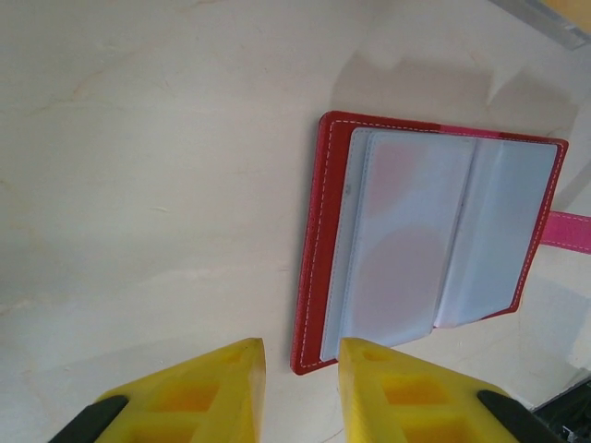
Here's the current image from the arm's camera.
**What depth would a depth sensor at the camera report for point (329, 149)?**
122 mm

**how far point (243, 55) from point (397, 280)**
106 mm

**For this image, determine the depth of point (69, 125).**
90 mm

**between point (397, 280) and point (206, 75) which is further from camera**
Point (397, 280)

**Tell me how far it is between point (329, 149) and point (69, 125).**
75 mm

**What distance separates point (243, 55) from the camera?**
106 mm

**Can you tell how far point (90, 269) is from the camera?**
103 mm

